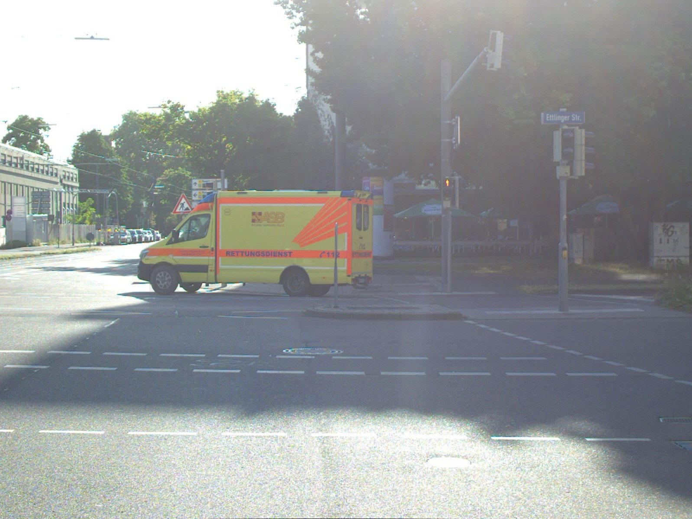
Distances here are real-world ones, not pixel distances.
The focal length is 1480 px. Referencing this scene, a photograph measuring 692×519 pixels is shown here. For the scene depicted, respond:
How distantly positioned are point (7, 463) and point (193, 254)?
29102mm

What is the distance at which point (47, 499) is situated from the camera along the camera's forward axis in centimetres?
870

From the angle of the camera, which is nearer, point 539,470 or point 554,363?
point 539,470

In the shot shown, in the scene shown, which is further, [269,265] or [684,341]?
[269,265]

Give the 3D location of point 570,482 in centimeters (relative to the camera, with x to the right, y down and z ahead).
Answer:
(146, 144, 967)

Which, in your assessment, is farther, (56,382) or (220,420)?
(56,382)

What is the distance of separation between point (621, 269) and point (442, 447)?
36958 mm

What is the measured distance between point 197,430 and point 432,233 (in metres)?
66.0

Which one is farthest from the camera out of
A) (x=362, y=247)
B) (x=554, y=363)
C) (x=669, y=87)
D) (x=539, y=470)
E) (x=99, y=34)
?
(x=99, y=34)

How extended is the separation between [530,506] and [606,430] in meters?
3.59

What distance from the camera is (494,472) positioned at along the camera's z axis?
9.93m

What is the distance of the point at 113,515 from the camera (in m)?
8.14

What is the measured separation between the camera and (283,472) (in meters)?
9.74

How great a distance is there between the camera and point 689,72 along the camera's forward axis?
4128cm

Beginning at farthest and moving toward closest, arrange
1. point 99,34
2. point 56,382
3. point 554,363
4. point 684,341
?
point 99,34
point 684,341
point 554,363
point 56,382

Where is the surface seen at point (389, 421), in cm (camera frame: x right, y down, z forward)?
(37, 136, 1252)

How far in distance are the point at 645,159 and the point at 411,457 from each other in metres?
37.0

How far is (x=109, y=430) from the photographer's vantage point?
11562 mm

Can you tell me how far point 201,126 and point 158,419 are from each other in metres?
64.6

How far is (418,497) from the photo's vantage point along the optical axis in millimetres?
8945

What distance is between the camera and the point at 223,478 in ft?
31.2

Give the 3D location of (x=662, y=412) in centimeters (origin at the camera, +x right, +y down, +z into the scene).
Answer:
(286, 137, 1344)

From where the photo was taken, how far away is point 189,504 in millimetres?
8501
